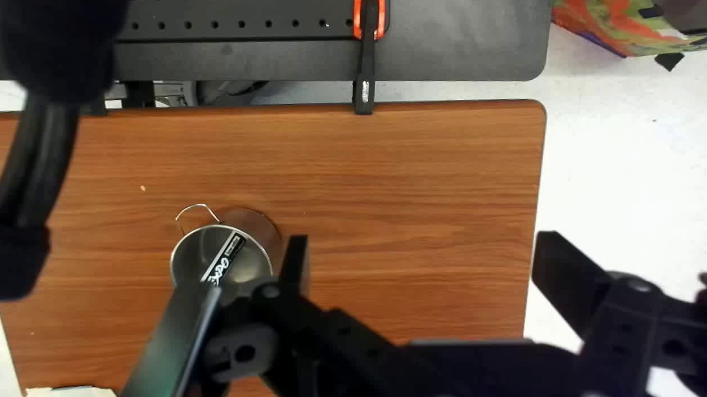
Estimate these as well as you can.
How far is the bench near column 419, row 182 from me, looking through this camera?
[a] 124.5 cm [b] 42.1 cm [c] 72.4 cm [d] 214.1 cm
b
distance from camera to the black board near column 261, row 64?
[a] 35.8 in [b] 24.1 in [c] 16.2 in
c
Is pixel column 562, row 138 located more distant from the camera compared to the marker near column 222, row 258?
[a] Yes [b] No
a
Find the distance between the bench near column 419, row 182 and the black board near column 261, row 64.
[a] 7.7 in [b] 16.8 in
a
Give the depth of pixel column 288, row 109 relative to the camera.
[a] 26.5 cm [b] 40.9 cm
b
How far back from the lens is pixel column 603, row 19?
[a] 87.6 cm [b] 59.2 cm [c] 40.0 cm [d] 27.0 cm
a
